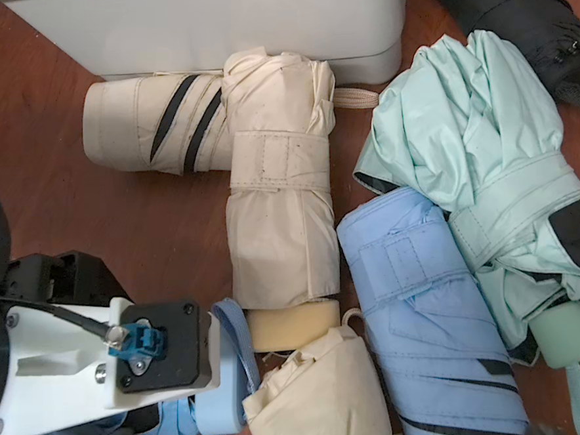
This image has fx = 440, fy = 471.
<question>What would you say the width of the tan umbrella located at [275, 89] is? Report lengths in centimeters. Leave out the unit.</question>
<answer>5.5</answer>
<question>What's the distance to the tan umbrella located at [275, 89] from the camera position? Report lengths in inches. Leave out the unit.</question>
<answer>10.0</answer>
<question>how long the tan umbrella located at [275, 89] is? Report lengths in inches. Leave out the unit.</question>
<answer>5.2</answer>
